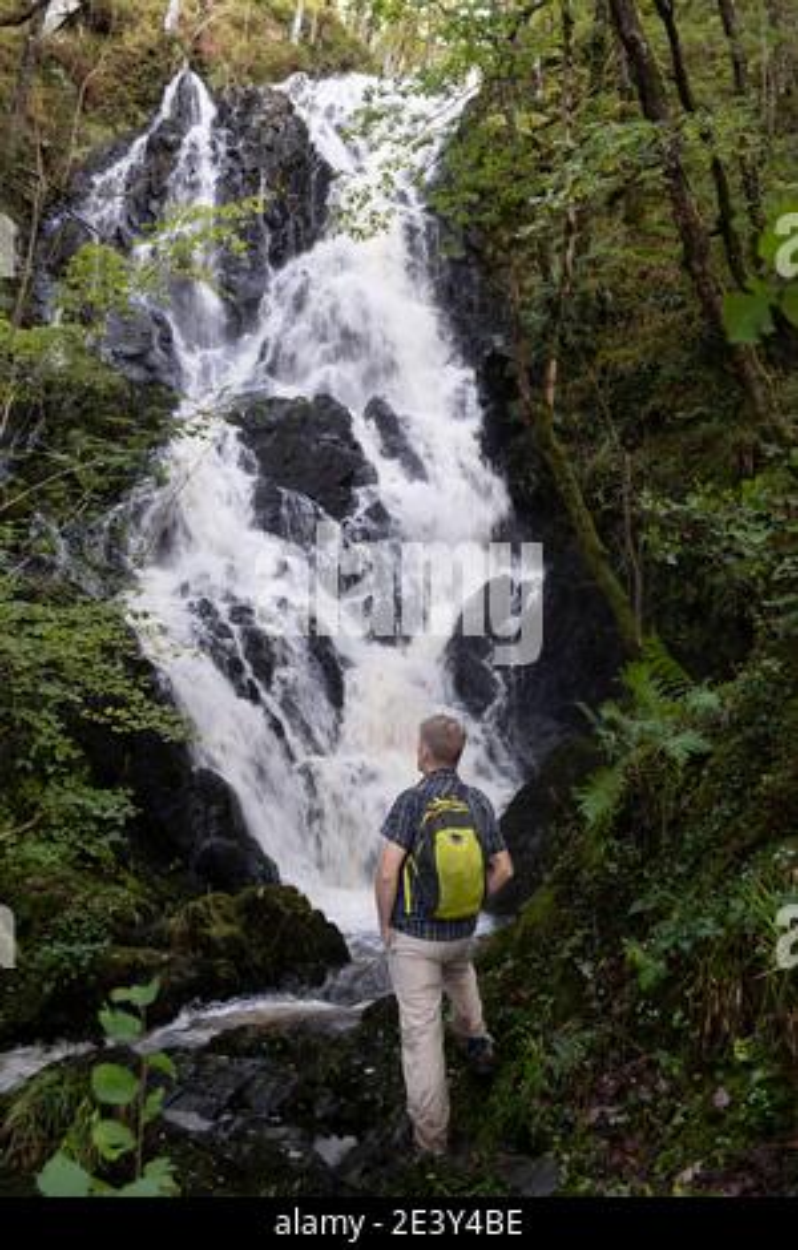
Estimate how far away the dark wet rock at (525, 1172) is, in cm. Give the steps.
Opposite edges: (497, 1174), (562, 1176)
Real size ≈ 26.4 cm
Size in the image = √((562 − 497)² + (1176 − 1174)²) = 65 px
Focal length ≈ 1080 px
Depth = focal length × real size ÷ size in the image = 1080 × 26.4 ÷ 65 = 438.6 cm
